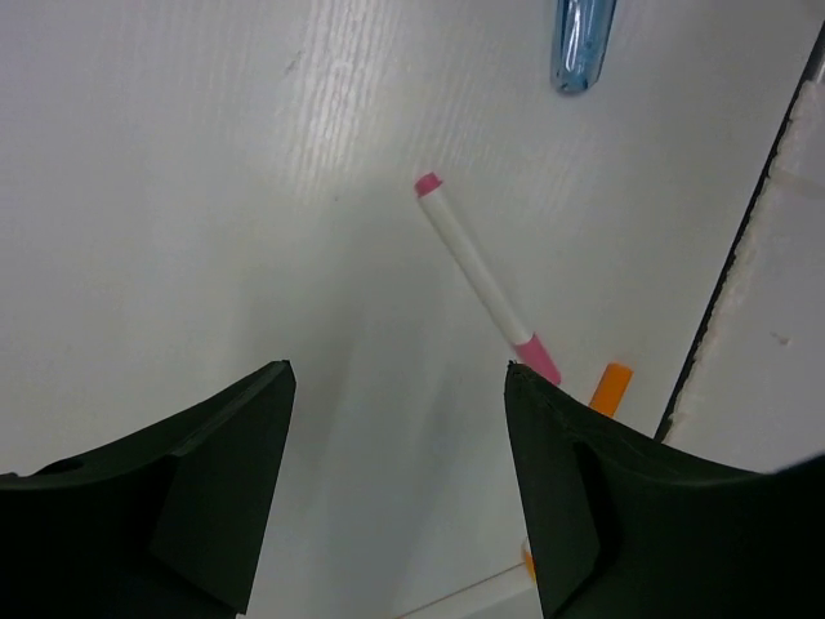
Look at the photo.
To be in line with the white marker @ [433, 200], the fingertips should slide 1.5cm to the right.
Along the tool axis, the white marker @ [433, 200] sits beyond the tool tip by 10.7cm.
